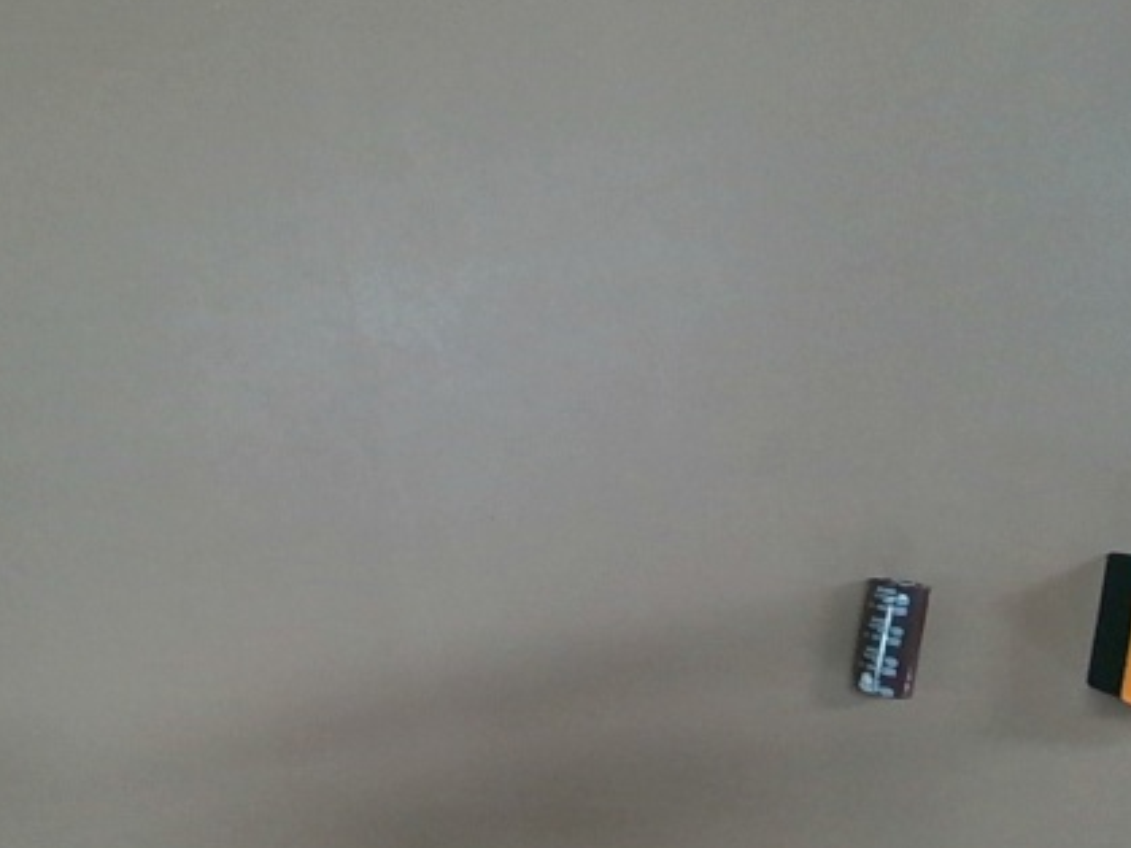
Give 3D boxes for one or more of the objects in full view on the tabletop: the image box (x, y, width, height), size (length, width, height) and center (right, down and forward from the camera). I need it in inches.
- black cylindrical capacitor: [853, 578, 76, 121]; [2.4, 1.1, 1.1]; [6.7, 4.5, 22.2] in

